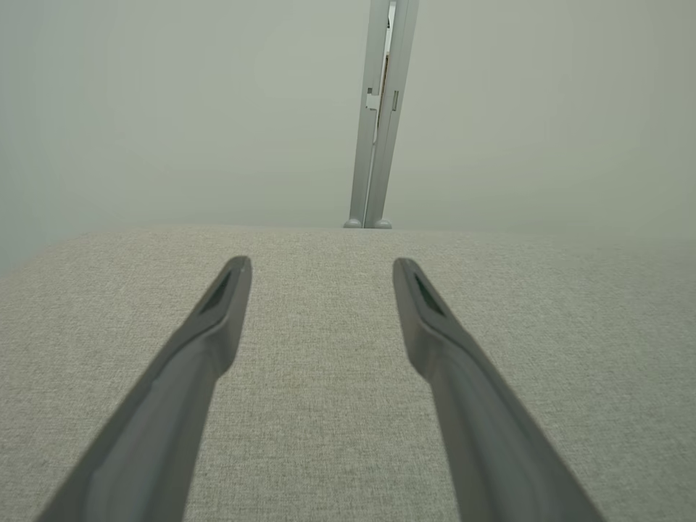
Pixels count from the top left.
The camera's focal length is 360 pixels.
**Judging from the image, how far is point (125, 281) from point (420, 61)? [inches] Format: JSON**
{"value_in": 23.5}

**Estimate the distance from the camera to point (281, 167). [inches] Format: JSON**
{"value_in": 27.6}

**Work out which of point (125, 281) and point (387, 66) is closer to the camera. Format: JSON**
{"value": "point (125, 281)"}

